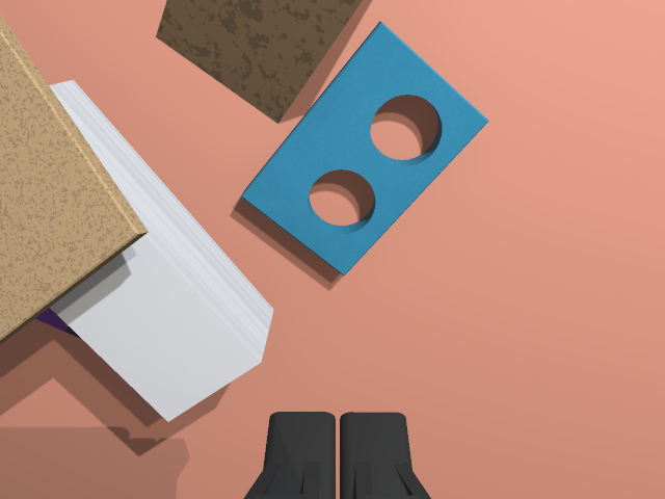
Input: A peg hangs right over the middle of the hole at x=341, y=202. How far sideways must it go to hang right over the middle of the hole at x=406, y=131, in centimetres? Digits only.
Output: 3.2
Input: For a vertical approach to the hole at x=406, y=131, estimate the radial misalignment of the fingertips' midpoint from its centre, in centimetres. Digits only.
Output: 3.4
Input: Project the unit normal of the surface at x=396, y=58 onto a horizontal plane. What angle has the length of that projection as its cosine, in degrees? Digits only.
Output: 90
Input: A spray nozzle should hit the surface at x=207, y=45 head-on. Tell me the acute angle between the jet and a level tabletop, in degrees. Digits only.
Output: 54
